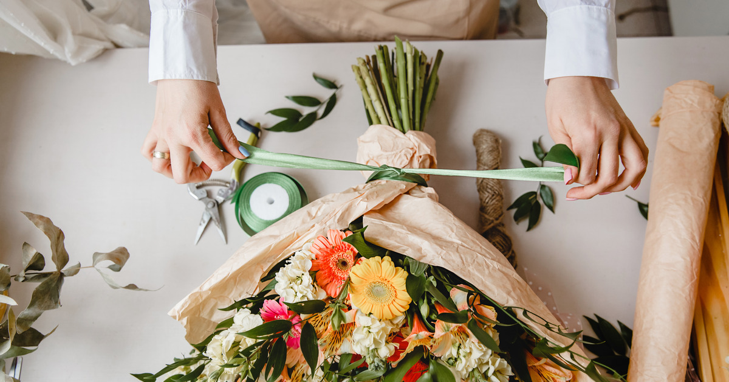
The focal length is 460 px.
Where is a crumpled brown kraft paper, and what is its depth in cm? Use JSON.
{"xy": [396, 149], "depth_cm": 59.7}
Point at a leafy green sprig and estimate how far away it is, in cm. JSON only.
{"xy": [542, 190], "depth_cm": 67.4}
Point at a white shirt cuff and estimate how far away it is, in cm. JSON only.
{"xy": [582, 44], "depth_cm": 50.0}
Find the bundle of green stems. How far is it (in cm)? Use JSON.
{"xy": [398, 86], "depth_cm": 66.1}
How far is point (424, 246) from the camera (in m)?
0.482
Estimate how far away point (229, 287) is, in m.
0.517
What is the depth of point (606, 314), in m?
0.638
